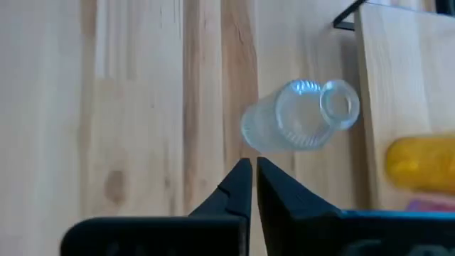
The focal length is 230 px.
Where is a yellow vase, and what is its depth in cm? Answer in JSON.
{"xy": [421, 156], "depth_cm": 22.3}
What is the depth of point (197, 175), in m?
0.245
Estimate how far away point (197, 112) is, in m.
0.254
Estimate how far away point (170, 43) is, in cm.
25.5
